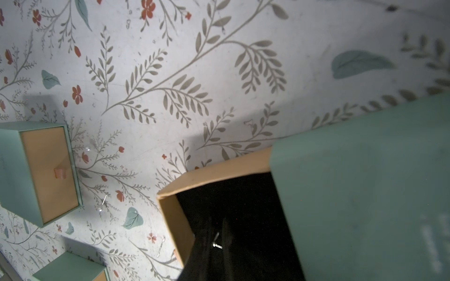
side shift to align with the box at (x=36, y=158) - 17.2 centimetres left
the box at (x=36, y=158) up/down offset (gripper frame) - 0.5 centimetres up
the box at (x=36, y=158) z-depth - 14.8 centimetres
